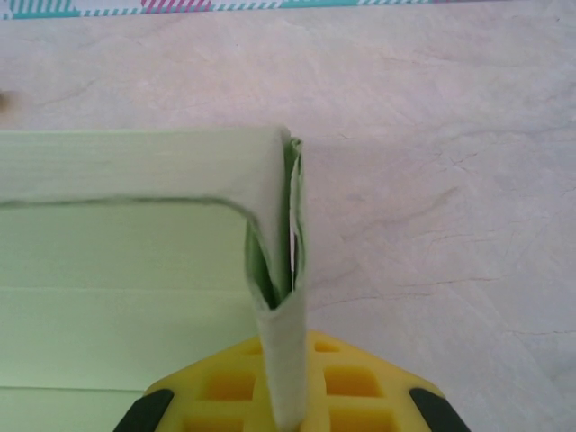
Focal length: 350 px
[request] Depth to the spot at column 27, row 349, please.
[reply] 12.0 cm
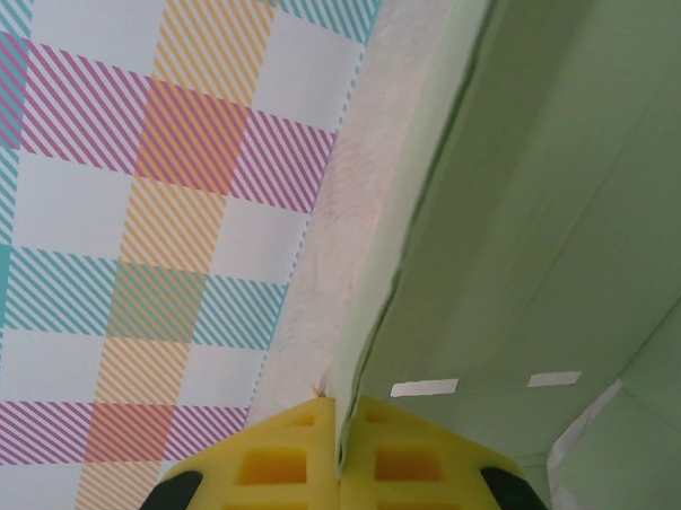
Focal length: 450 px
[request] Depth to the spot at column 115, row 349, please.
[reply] 46.5 cm
